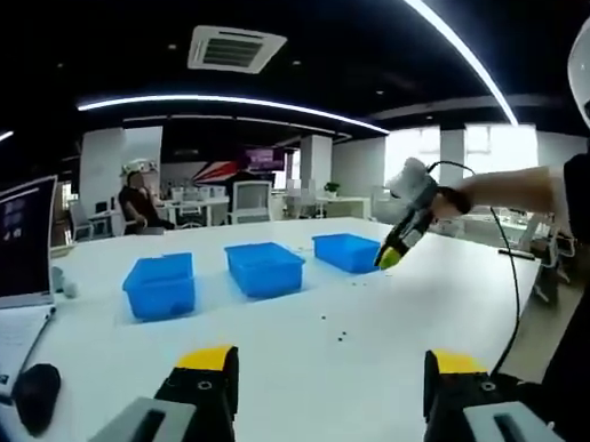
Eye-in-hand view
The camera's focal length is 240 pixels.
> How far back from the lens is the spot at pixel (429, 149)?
4.32 meters or so.
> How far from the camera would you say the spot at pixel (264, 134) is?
5.10 meters from the camera.
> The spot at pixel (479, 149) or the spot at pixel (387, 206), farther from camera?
The spot at pixel (479, 149) sits farther back.
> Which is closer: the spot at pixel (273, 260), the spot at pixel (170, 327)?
The spot at pixel (170, 327) sits closer.
